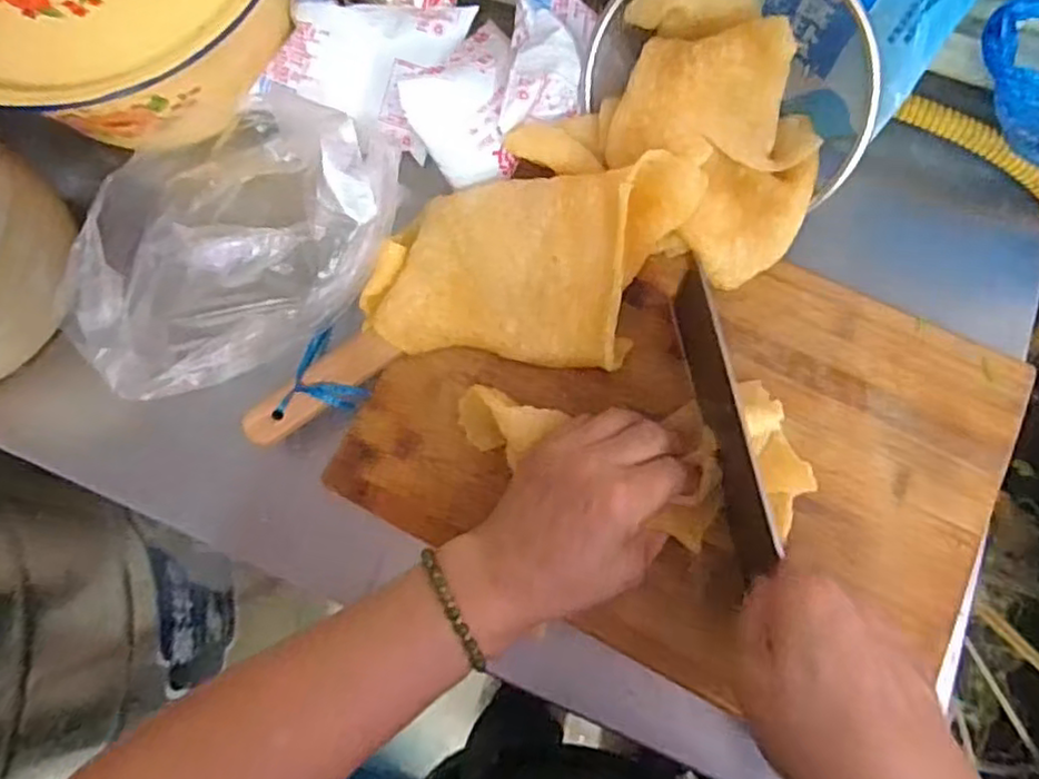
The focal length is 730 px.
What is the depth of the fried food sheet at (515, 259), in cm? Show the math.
Opposite edges: (366, 324), (704, 178)
True size ~ 22.4 cm
Size in the image = sqrt((704 - 366)**2 + (324 - 178)**2) = 368 px
Distance from the camera = focal length * true size / size in the image = 730 * 22.4 / 368 = 44.4 cm
